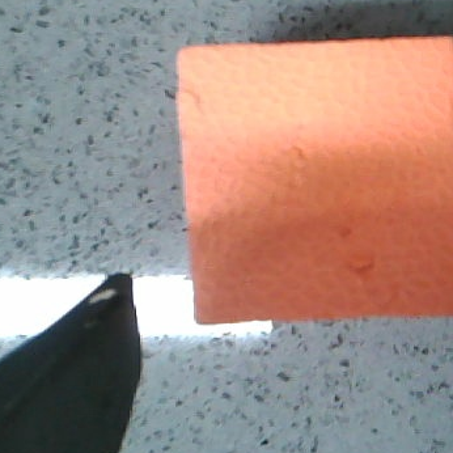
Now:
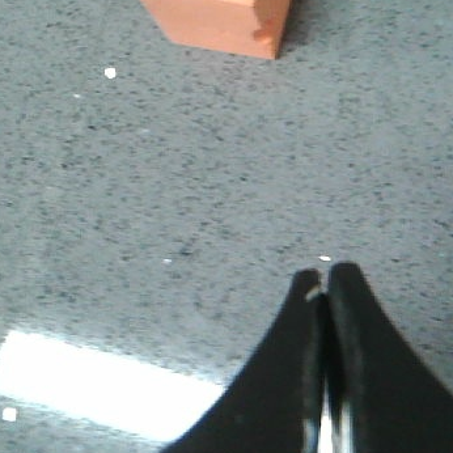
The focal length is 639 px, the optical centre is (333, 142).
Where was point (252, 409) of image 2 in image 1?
on the gripper
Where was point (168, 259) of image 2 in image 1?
out of view
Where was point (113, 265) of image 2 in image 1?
out of view
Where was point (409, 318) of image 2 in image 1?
out of view
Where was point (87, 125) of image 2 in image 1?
out of view
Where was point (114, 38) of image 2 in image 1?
out of view
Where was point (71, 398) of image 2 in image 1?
out of view
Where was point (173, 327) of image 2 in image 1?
out of view
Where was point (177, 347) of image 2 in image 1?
out of view
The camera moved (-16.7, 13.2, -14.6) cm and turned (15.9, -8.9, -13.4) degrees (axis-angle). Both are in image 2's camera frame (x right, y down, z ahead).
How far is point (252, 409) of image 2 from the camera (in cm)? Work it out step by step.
Match in image 1: it moves with the camera, so can't triangulate
Depth ≈ 7.2 cm
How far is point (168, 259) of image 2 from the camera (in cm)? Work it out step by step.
Match in image 1: out of view, so can't triangulate
Depth ≈ 31.1 cm
